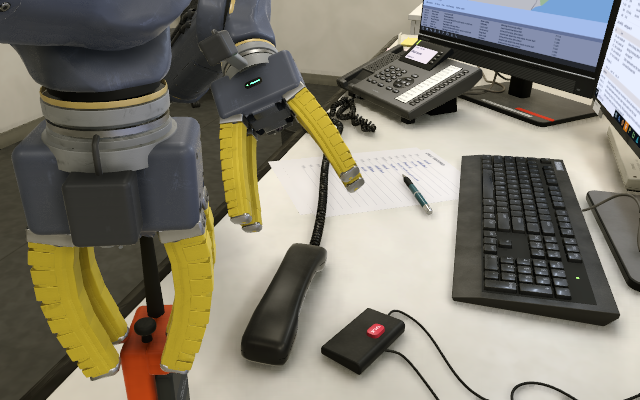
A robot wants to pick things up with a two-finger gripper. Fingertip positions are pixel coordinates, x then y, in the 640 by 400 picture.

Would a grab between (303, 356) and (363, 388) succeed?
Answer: No

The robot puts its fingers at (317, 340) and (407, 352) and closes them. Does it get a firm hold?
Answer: Yes

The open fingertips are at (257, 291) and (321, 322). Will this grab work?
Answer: Yes

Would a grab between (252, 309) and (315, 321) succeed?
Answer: Yes

